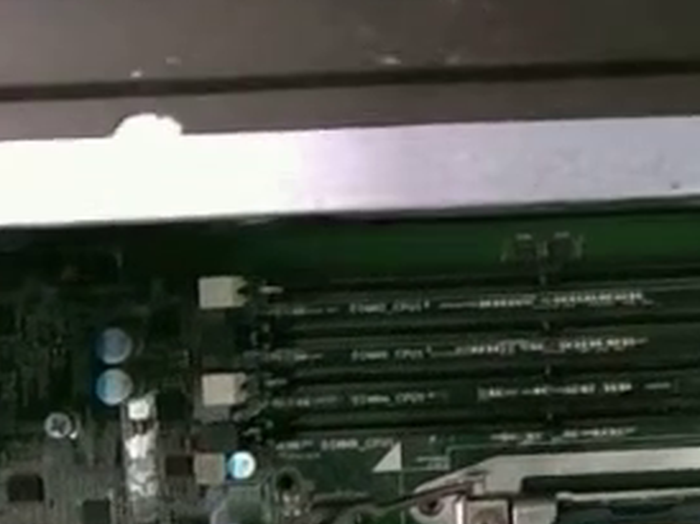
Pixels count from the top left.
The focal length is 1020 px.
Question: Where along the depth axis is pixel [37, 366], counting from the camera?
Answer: About 243 mm from the camera.

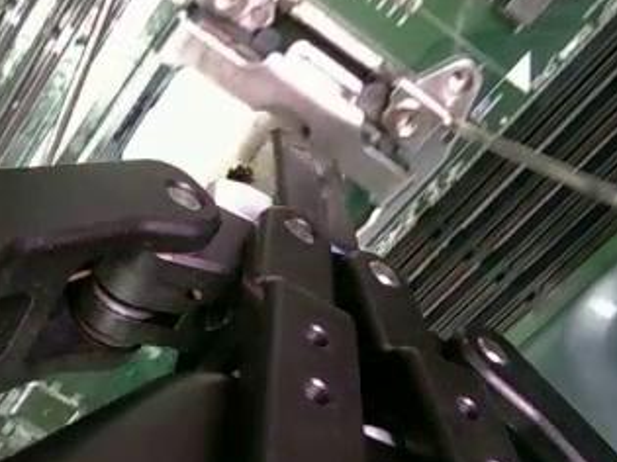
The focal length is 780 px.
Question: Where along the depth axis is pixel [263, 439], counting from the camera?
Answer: About 75 mm from the camera.

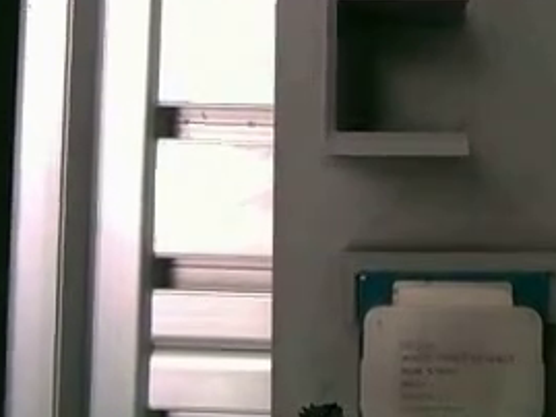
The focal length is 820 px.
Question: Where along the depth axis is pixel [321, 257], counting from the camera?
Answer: About 214 mm from the camera.

